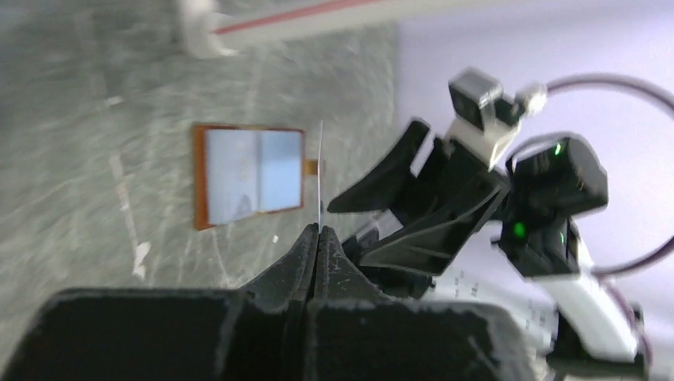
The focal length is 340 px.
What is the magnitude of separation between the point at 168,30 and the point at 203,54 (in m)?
0.034

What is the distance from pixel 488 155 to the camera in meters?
0.283

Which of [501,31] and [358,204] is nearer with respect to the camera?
[358,204]

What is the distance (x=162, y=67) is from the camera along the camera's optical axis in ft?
0.967

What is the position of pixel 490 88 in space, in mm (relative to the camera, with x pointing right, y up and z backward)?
(120, 81, -266)

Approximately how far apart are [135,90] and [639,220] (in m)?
0.812

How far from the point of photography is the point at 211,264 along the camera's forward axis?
363 mm

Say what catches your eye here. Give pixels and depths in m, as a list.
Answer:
- holder [200, 179]: 0.334 m

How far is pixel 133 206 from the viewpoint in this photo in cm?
28.6

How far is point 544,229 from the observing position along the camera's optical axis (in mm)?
344

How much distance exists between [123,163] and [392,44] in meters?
0.587

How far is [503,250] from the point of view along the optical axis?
1.209ft

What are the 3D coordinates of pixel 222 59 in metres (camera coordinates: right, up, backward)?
(-0.115, 0.136, -0.348)

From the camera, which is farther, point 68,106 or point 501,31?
point 501,31

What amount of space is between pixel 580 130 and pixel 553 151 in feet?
1.435

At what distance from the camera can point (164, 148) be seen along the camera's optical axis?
0.999 ft

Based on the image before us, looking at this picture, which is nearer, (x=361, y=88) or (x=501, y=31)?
(x=361, y=88)

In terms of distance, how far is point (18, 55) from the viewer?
21.5 centimetres
